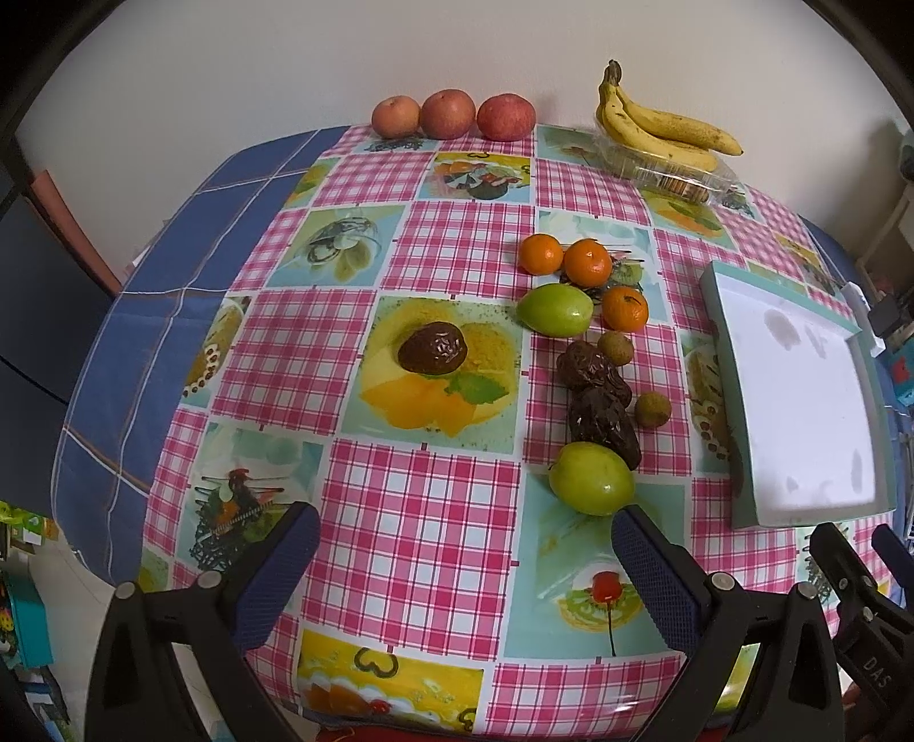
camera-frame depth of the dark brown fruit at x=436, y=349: 21.3 cm
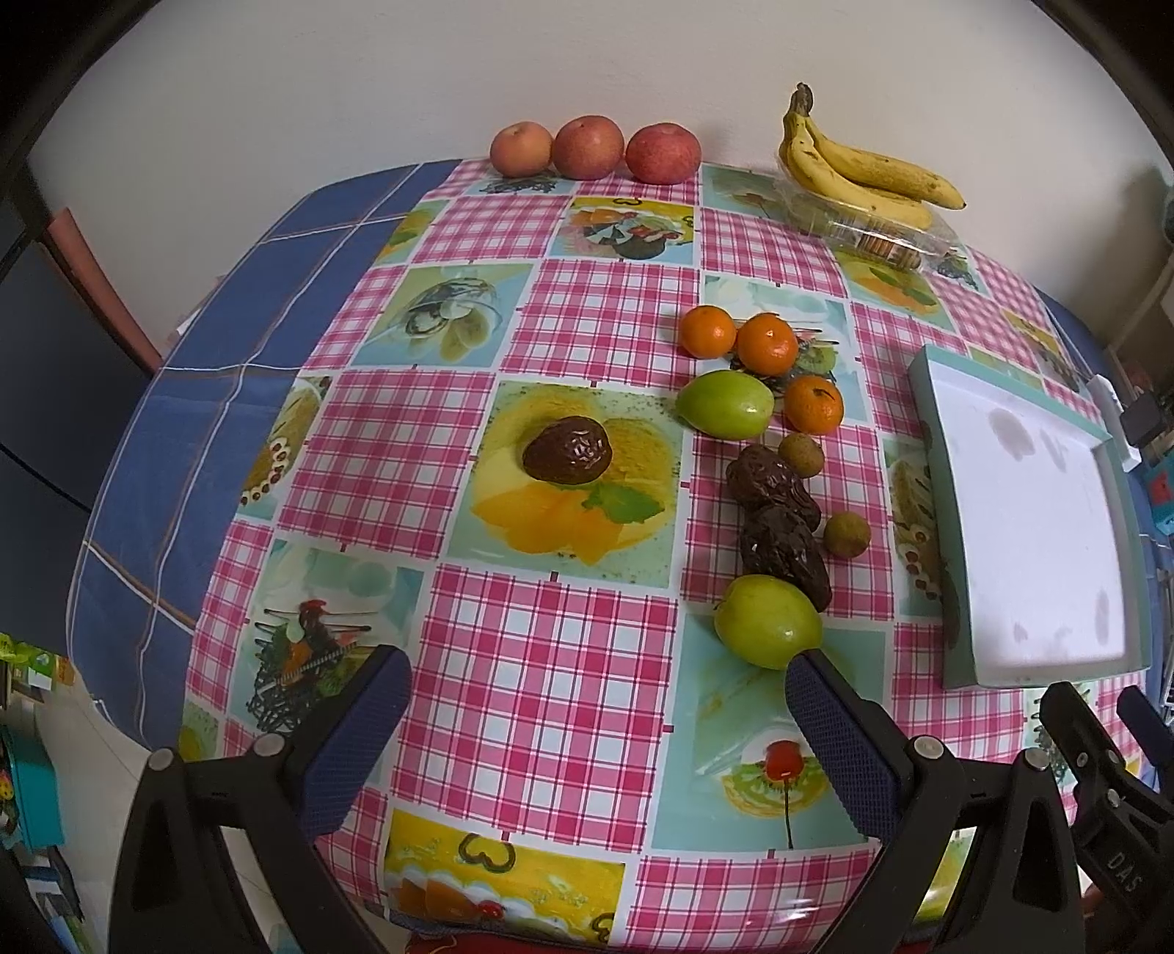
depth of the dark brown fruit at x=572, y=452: 21.3 cm
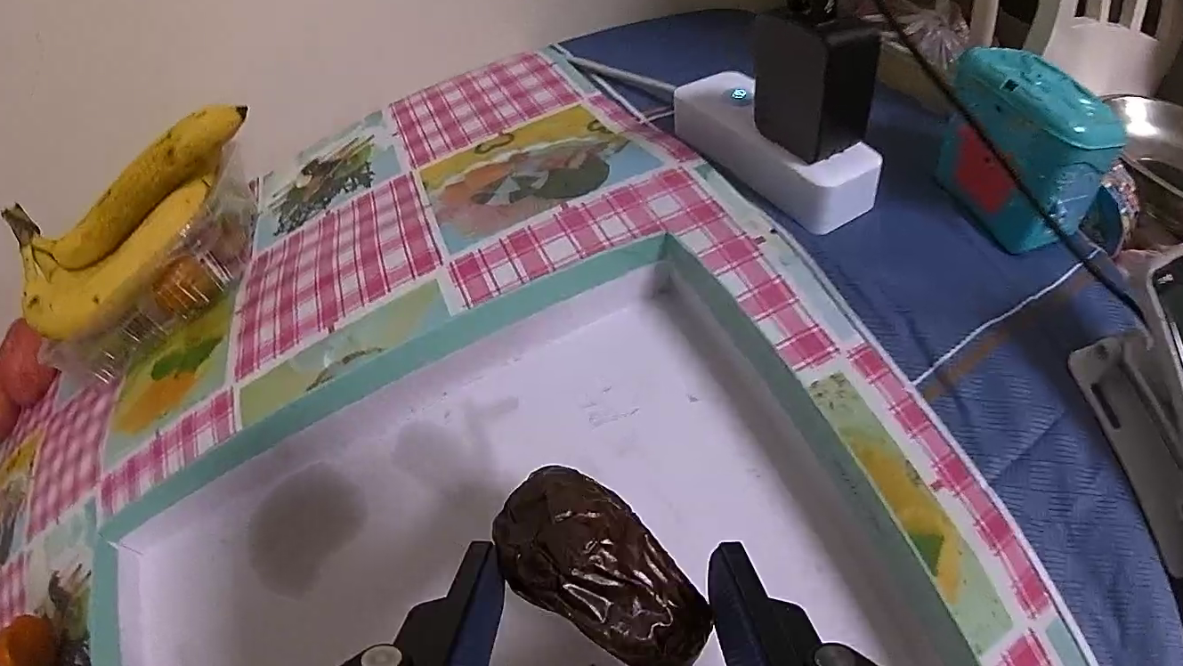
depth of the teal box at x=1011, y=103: 15.6 cm
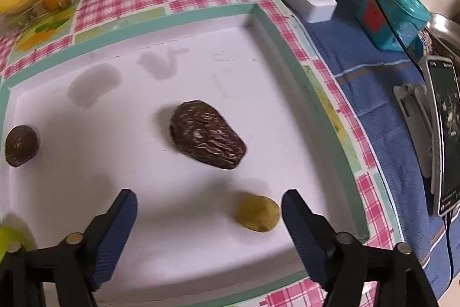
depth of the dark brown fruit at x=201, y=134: 14.2 cm
